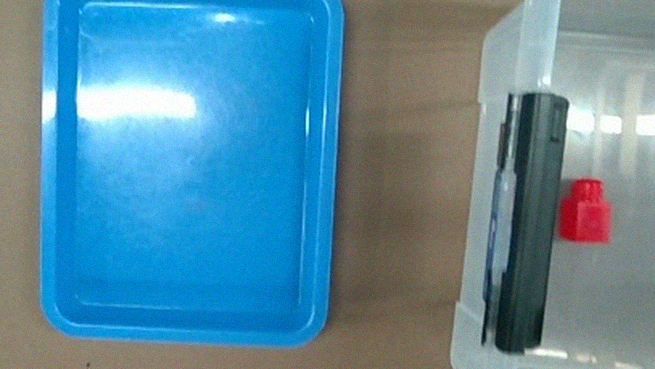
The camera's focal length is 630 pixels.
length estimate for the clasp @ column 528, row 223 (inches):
7.0
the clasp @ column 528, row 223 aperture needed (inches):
1.7
